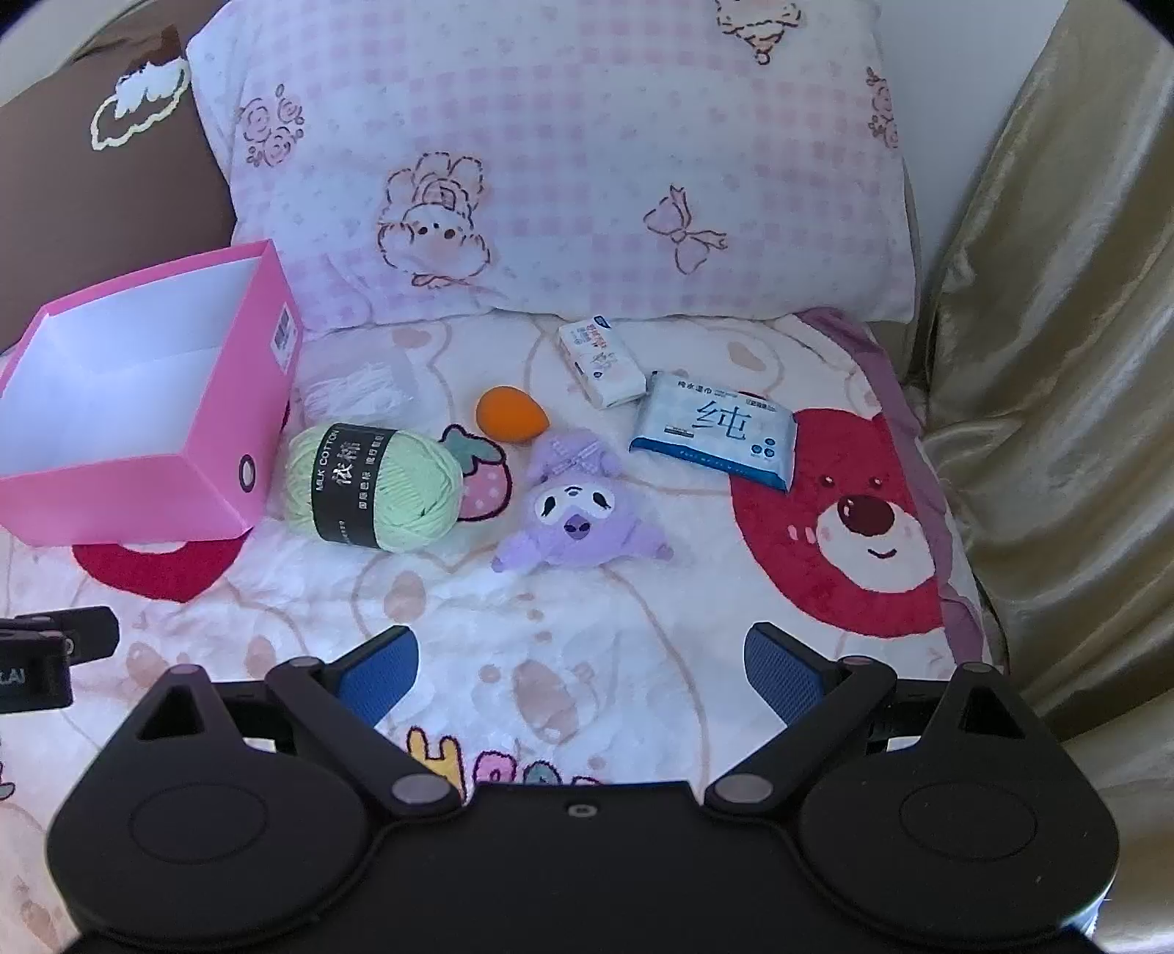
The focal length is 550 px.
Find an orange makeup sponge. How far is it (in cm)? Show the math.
Location: (510, 414)
Opposite edges: (485, 392), (532, 439)
Apparent size = √((532 - 485)² + (439 - 392)²) = 66 px
True size ≈ 4.7 cm
Depth = focal length · true size / apparent size = 550 · 4.7 / 66 = 39.2 cm
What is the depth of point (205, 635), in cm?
29.5
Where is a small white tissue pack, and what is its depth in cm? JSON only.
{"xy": [602, 359], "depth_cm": 41.2}
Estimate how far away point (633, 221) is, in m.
0.397
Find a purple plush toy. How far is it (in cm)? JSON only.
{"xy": [576, 514], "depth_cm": 33.1}
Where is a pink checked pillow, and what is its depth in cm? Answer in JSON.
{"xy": [572, 161], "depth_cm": 37.2}
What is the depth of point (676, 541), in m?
0.360
